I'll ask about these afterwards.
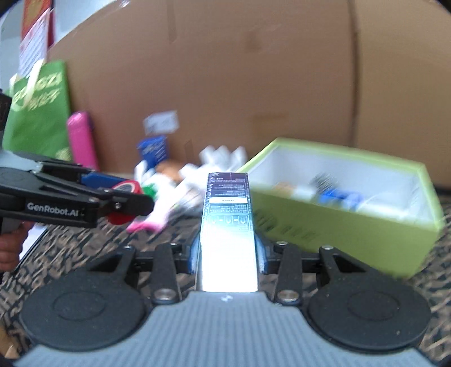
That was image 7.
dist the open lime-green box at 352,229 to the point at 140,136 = 464 mm
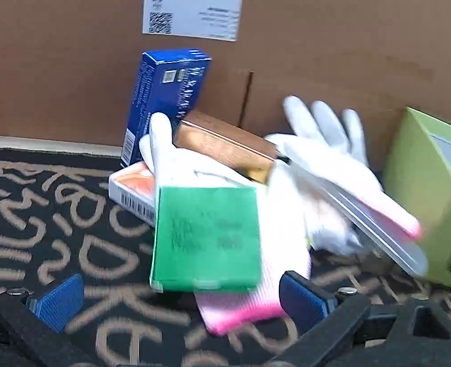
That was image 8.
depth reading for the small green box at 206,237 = 184 mm
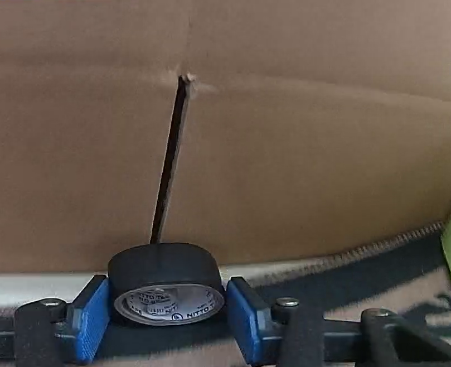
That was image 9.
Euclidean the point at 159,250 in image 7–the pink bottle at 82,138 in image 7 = 542 mm
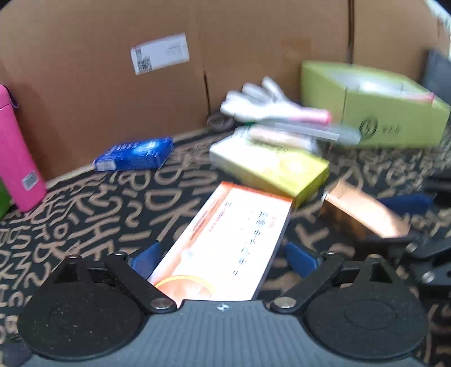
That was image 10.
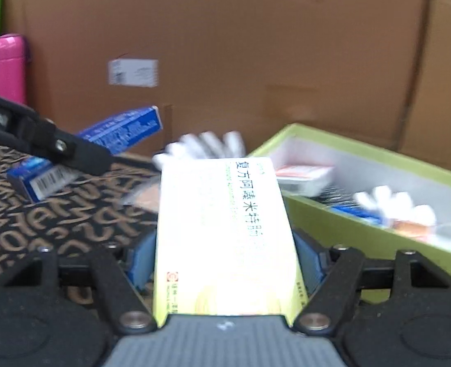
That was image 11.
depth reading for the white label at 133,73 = 421 mm
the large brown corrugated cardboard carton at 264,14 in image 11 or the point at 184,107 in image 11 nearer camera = the large brown corrugated cardboard carton at 264,14 in image 11
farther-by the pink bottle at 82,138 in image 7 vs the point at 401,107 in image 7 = 196 mm
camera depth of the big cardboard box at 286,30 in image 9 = 126 mm
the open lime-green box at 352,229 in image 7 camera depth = 197 mm
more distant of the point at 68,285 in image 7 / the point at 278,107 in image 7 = the point at 278,107 in image 7
